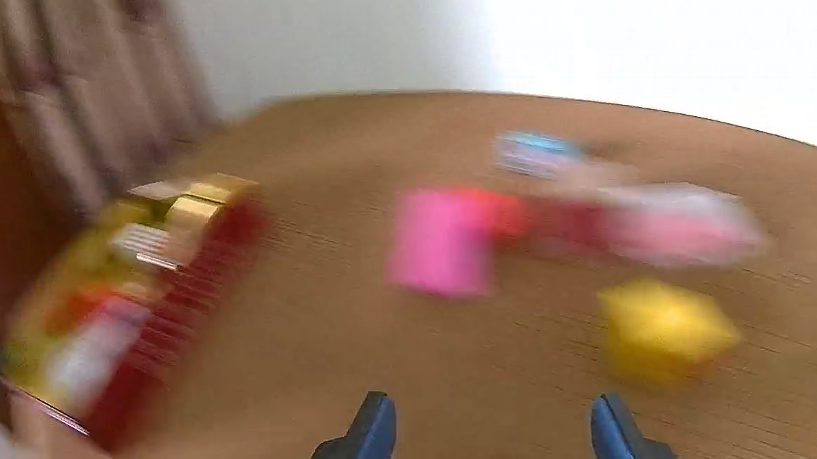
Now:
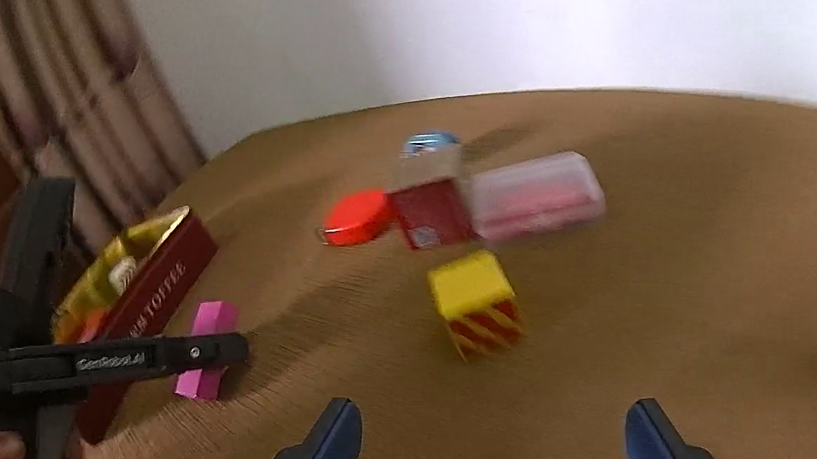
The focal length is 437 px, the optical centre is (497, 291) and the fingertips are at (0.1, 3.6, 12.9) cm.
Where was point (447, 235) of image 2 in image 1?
[589, 252]
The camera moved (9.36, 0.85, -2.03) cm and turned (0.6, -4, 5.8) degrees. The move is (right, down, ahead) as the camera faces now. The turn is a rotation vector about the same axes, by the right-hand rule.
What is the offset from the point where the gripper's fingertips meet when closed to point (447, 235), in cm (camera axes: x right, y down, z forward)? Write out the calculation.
In image 1: (589, 252)
Lens distortion: small
Corrected for the turn = (589, 252) rotated by (-0.6, 4, -5.8) degrees = (617, 245)
Shift in x = 617 - 447 = 170 px
Pixels from centre = 617 - 497 = 120 px
Depth = (focal length * move right - pixels from centre * move ahead) / shift = (437 * 9.36 - 120 * (-2.03)) / 170 = (4090.32 - (-243.6)) / 170 = 4333.92 / 170 = 25.5 cm
Right of the camera = (x - centre x) * depth / focal length = (447 - 497) * 25.5 / 437 = -2.9 cm
Down from the camera = (y - centre y) * depth / focal length = (235 - 291) * 25.5 / 437 = -3.3 cm
From the fingertips = (right, down, depth) - fingertips = (-2.9, -3.3, 25.5) - (0.1, 3.6, 12.9) = (-3.0, -6.9, 12.6) cm
Between the fingers? no
